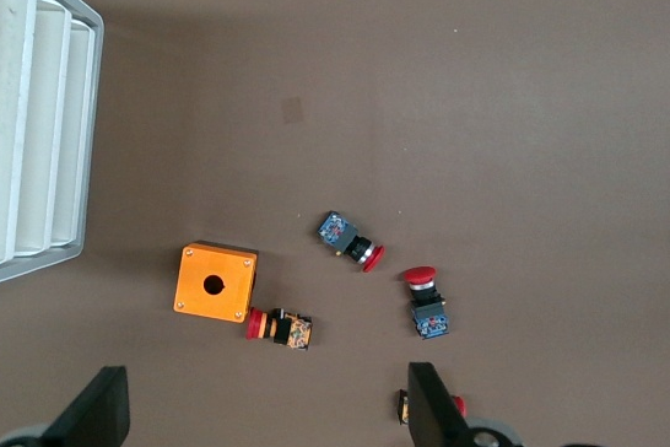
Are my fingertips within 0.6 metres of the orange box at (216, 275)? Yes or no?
yes

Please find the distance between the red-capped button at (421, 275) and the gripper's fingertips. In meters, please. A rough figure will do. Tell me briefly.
0.41 metres, roughly.

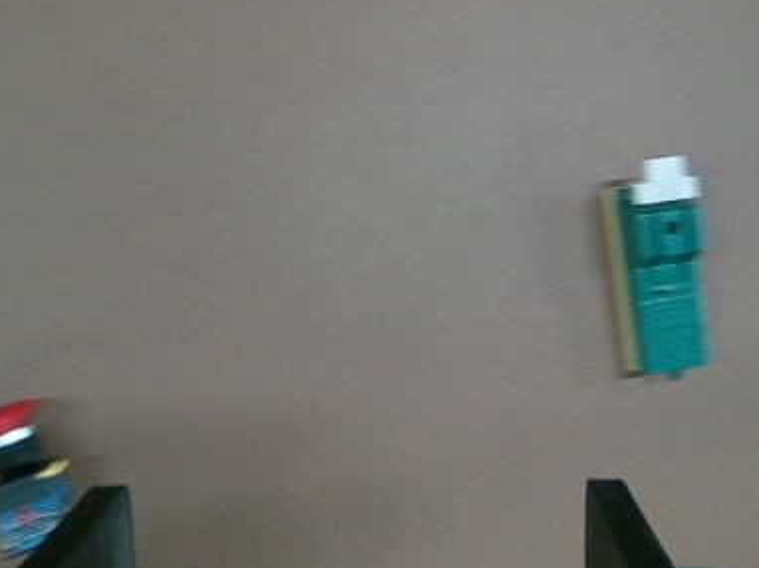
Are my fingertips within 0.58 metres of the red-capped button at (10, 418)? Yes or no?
yes

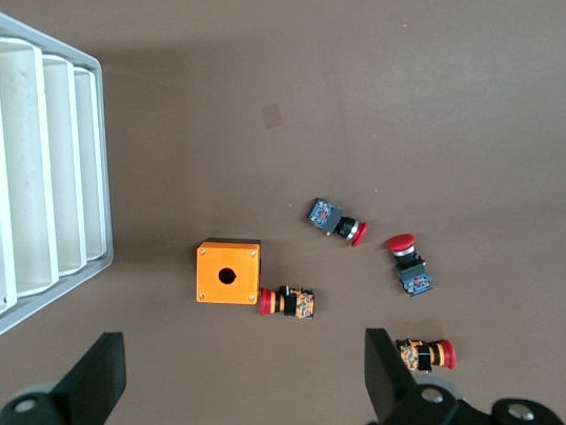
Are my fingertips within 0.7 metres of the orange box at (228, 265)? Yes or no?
yes

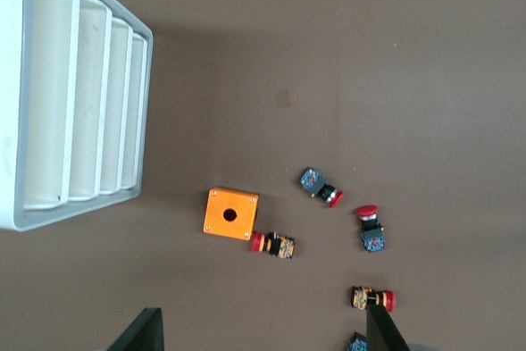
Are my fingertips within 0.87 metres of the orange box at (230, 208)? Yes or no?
yes

